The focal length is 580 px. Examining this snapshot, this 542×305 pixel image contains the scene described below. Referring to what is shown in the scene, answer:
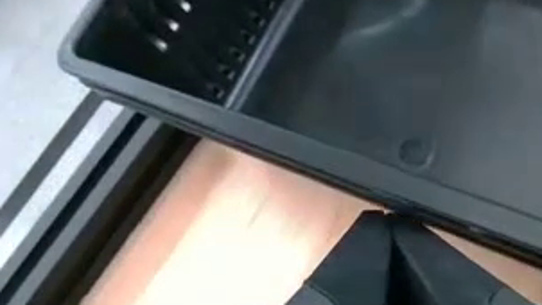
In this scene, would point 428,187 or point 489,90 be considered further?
point 489,90

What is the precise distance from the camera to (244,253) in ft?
0.599

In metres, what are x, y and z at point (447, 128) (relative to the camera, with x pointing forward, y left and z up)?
(0.171, -0.053, 0.007)

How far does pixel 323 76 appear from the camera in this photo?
19.7 cm

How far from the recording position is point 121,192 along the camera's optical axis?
0.193 metres

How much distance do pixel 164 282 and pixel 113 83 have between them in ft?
0.235

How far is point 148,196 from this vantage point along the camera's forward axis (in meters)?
0.201

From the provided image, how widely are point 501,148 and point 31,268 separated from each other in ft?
0.499

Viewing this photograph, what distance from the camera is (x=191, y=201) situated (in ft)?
0.652

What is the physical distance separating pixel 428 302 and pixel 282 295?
0.102m

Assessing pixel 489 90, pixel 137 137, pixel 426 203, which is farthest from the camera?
pixel 137 137

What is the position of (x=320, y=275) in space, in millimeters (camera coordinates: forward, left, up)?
(79, -7, -17)

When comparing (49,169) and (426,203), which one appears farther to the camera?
(49,169)

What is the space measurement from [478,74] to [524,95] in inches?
0.63

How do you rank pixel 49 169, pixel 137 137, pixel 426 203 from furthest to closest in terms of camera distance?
pixel 49 169, pixel 137 137, pixel 426 203

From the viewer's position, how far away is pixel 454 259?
3.25 inches

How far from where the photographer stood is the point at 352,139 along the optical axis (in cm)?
18.2

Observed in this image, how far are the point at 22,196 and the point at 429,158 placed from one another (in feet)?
4.834

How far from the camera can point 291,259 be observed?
0.174 meters

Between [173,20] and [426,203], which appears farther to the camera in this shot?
[173,20]

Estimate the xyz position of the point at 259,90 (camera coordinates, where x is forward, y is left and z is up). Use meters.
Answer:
(0.204, 0.004, 0.022)

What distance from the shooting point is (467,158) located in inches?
6.49

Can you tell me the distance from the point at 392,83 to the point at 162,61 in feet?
0.238
